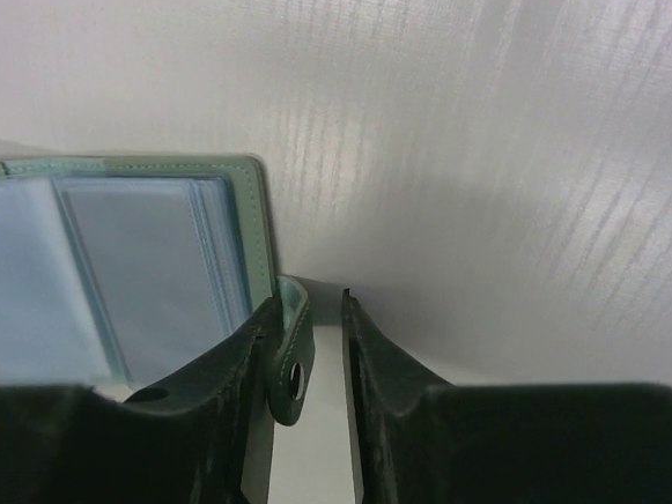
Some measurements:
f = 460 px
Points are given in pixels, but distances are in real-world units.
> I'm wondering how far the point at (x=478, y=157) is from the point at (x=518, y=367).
67 mm.
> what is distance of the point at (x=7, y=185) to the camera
163 mm.
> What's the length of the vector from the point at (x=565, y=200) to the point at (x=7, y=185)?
185 mm.
